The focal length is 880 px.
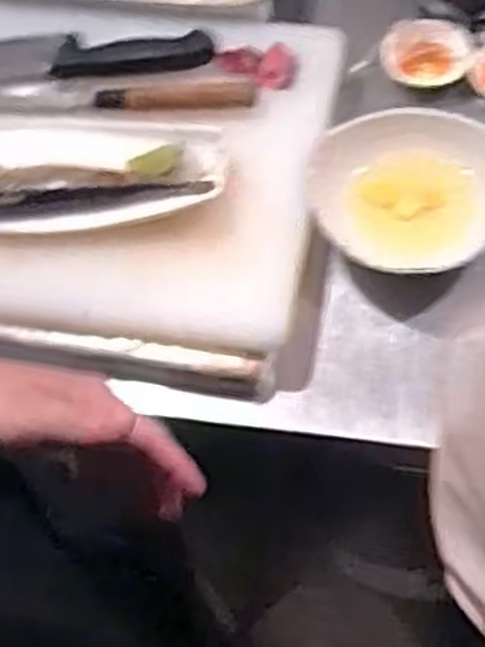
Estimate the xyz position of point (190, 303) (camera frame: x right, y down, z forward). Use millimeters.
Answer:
(-37, -15, 648)

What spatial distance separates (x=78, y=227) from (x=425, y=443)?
0.298 m

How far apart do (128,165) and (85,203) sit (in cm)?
4.3

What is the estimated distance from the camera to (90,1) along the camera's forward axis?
2.475 feet

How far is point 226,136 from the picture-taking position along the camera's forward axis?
67.7 centimetres

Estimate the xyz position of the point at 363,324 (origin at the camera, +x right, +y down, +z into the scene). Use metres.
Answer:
(0.091, 0.001, 0.657)

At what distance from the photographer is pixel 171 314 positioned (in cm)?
65.0

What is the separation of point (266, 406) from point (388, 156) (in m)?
0.216

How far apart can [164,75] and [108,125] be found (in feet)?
0.212

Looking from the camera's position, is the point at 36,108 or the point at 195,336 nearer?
the point at 195,336

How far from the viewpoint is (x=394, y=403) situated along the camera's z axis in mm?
630

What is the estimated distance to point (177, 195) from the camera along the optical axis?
652 mm

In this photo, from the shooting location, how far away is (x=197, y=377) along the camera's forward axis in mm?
646

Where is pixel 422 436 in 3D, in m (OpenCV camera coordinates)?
(0.127, 0.080, 0.616)

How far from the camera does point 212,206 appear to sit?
0.655 m

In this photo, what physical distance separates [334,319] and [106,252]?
0.580ft

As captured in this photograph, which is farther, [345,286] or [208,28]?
[208,28]

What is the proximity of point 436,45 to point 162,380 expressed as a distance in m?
0.370

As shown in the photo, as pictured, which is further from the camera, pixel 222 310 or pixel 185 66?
pixel 185 66

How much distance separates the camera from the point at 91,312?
0.658 meters

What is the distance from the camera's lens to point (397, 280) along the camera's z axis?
2.169 feet
